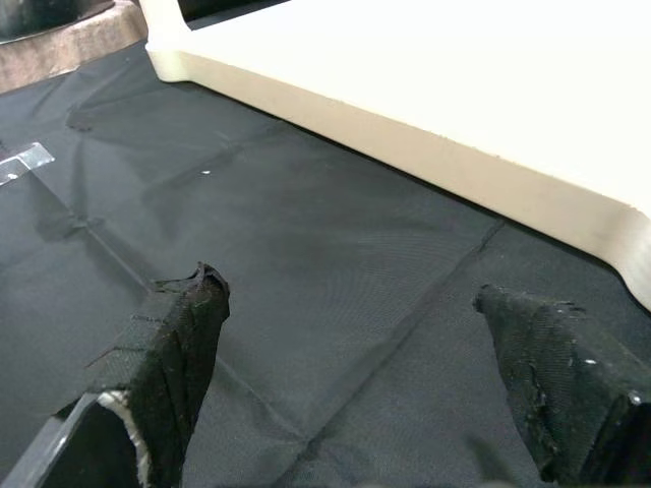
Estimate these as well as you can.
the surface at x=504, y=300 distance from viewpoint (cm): 9.6
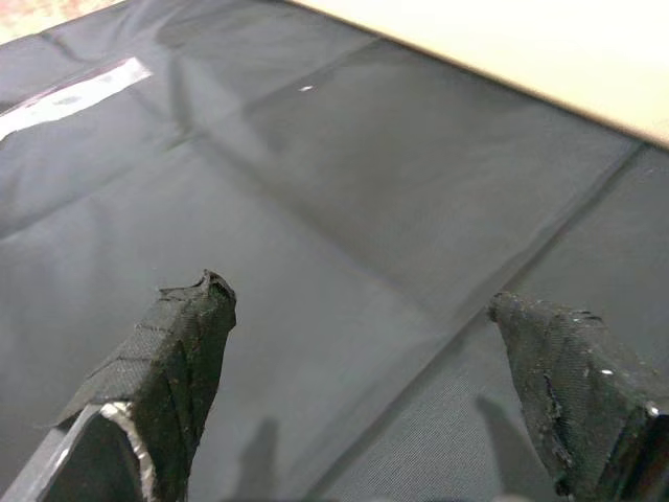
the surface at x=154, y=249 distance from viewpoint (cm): 22.4
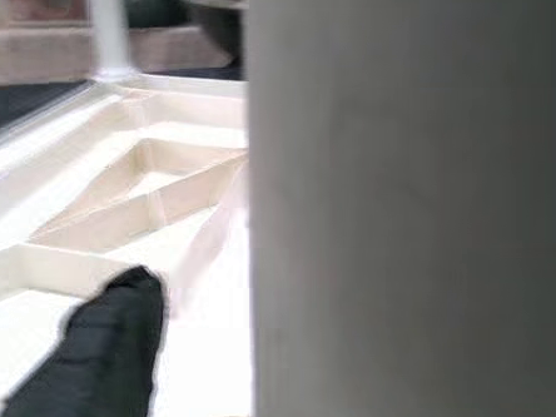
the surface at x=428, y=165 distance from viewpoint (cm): 4.7
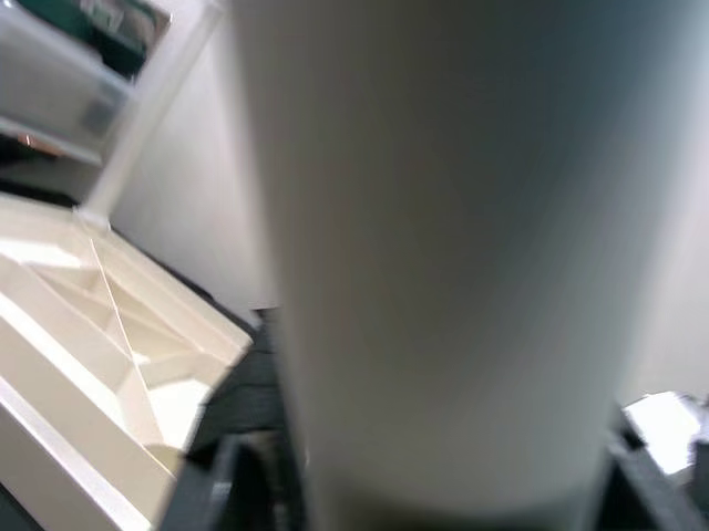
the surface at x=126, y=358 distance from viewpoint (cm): 38.0
